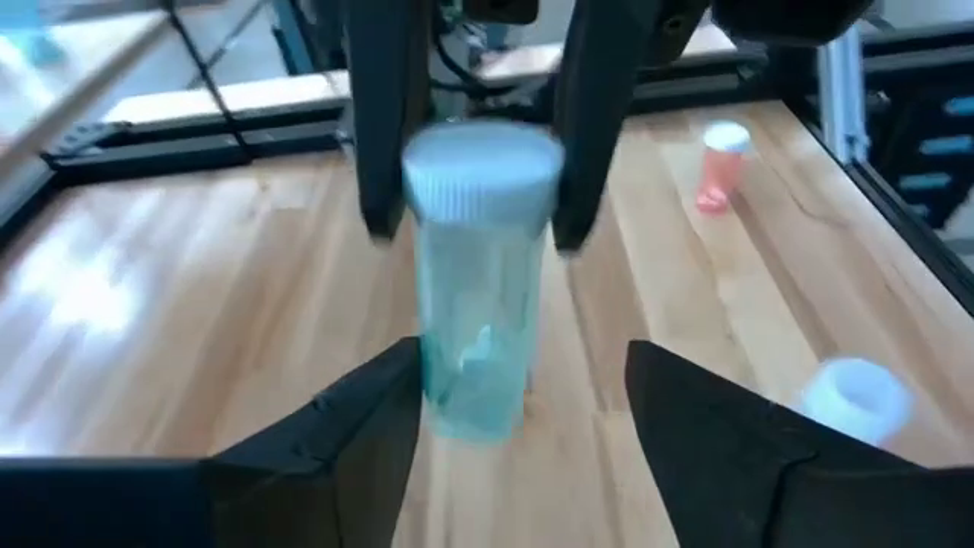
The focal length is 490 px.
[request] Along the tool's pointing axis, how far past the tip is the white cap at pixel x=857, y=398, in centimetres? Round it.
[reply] 8
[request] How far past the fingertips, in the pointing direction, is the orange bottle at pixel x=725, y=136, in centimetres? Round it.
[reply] 26
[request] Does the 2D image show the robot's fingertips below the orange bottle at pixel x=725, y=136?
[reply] yes
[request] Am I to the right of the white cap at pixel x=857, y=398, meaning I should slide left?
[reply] no
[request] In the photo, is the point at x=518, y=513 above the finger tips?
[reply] no
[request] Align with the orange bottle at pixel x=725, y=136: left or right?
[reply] right
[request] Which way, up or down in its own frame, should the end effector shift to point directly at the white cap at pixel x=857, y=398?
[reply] down
